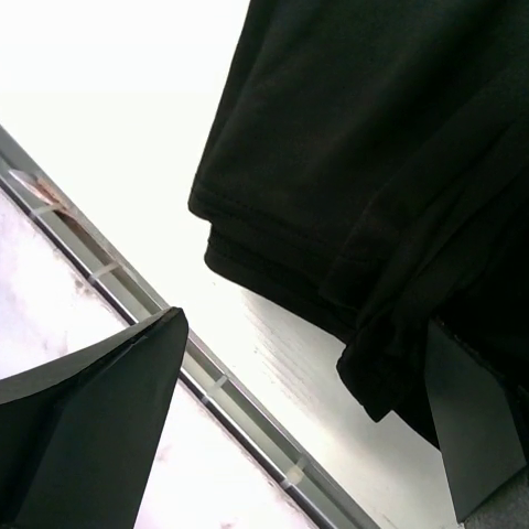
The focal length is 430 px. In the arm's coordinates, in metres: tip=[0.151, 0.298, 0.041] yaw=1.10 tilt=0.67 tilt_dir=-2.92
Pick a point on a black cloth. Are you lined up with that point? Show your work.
Black cloth: pixel (455, 160)
Where the gripper would land if lowered vertically: (322, 301)
Error right in the image ≈ 0.045 m
Error up in the image ≈ 0.055 m
Image right, in the arm's axes = (cos(yaw), sin(yaw)) = (cos(1.10), sin(1.10)) = (0.454, 0.891)
Image up, in the arm's axes = (-sin(yaw), cos(yaw)) = (-0.891, 0.454)
Move = error right × image right + error up × image up = 0.045 × (0.454, 0.891) + 0.055 × (-0.891, 0.454) = (-0.029, 0.065) m
Goal = tip + move = (0.151, 0.298) + (-0.029, 0.065) = (0.122, 0.363) m
Distance to move = √((-0.029)² + 0.065²) = 0.071 m
Lined up (within 0.02 m)? 0.071 ≥ 0.02, so no
